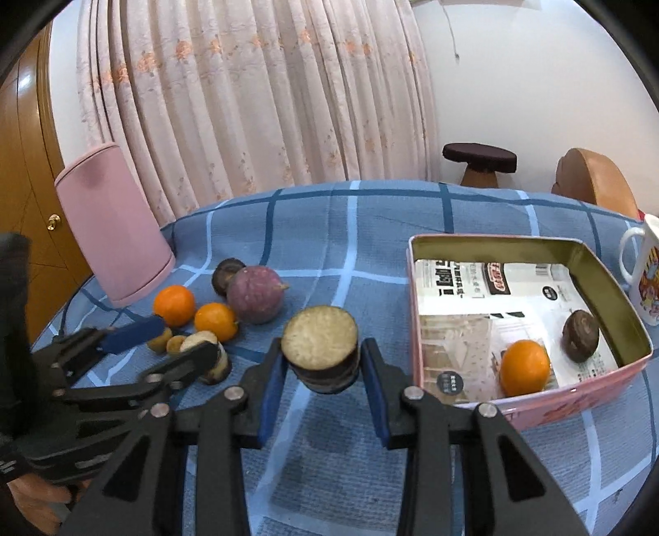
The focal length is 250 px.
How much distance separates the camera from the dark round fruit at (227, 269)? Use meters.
approx. 0.248 m
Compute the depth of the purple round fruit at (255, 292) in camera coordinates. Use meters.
approx. 0.194 m
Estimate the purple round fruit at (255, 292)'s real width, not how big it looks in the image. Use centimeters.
approx. 4.7 cm
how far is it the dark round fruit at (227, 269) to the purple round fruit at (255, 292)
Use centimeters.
approx. 7.4 cm
